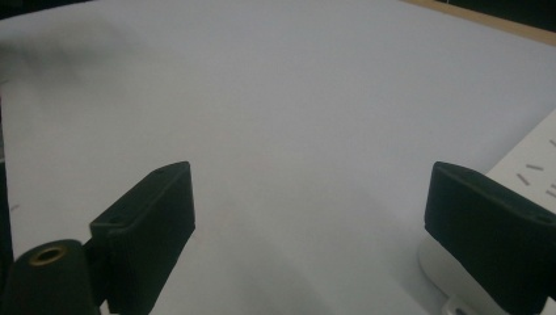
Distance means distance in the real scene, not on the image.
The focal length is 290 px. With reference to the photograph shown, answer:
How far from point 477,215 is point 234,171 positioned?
15.4 centimetres

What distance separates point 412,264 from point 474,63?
24.9cm

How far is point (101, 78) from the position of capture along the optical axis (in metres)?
0.306

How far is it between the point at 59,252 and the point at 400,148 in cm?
20.7

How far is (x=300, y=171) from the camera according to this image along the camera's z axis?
0.201 meters

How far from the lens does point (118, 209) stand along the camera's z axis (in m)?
0.067

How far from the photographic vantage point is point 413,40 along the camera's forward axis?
33.8cm

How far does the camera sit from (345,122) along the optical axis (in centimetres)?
23.6

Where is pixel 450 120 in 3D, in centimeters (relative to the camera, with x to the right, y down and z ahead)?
(14.2, -3.0, 23.3)

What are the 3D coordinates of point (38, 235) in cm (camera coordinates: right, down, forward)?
(-14.5, 4.8, 17.2)

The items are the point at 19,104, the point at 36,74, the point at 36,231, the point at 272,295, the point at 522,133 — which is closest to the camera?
the point at 272,295

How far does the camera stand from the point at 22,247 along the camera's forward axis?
16.7cm

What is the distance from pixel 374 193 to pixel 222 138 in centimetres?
12.2

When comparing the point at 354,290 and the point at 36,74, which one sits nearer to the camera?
the point at 354,290

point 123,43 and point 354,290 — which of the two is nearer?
point 354,290

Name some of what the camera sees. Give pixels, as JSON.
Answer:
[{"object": "power strip", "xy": [525, 190]}]

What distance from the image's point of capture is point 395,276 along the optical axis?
147 mm

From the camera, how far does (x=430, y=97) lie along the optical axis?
0.836 ft
